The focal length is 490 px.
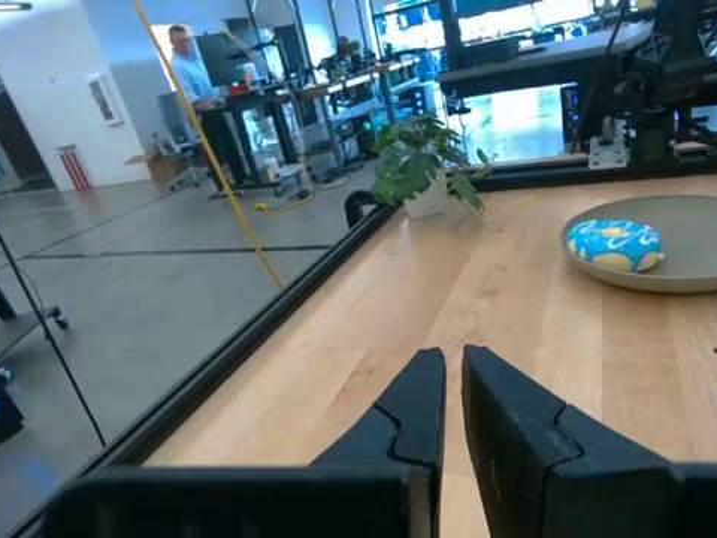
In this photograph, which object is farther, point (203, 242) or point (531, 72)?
point (203, 242)

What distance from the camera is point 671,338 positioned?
0.329 meters

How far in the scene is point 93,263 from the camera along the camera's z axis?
3.689 meters

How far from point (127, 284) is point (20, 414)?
125.9 cm

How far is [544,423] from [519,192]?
675 mm

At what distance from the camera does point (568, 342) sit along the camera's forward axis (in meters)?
0.354

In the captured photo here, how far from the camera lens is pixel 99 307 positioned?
115.20 inches

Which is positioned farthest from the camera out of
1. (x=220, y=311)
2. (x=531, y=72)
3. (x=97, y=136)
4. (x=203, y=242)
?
(x=97, y=136)

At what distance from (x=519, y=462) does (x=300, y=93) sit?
13.264ft

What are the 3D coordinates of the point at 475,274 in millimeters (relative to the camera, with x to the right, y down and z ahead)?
(122, 5, 493)

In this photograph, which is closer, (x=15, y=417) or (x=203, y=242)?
(x=15, y=417)

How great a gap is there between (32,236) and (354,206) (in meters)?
4.711

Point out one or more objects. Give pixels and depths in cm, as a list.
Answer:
- blue sprinkled donut [613,244]: 40.8 cm

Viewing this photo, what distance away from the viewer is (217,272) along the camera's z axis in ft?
9.929

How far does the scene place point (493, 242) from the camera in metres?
0.553

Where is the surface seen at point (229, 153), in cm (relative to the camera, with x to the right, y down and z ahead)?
(-107.8, -97.8, 420.2)

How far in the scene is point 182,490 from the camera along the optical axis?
0.119 ft

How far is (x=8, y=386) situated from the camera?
230.0 centimetres
